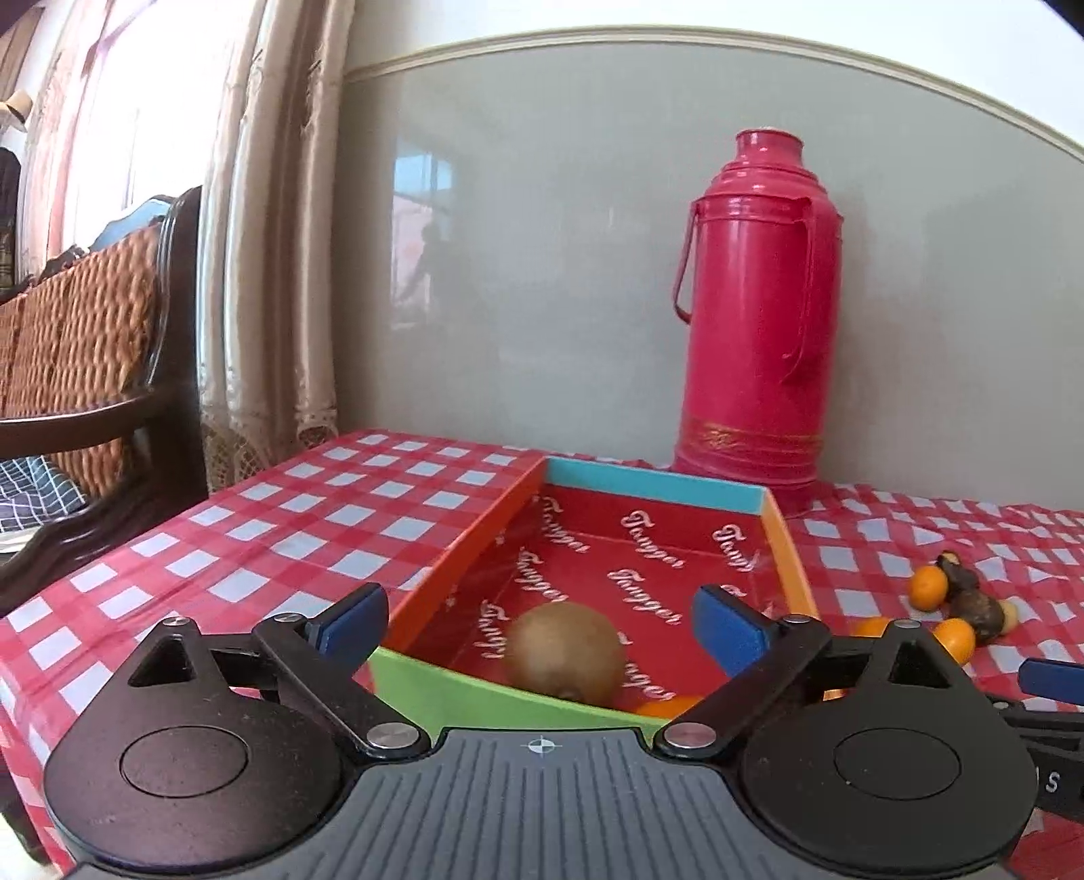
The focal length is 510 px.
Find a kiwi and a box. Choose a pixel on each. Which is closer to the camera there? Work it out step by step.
Kiwi: at (566, 652), depth ≈ 19.0 cm
Box: at (784, 542), depth ≈ 25.2 cm
Comparison: 19.0 < 25.2
Answer: kiwi
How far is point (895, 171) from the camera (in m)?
0.403
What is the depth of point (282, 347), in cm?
58.8
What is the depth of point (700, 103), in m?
0.449
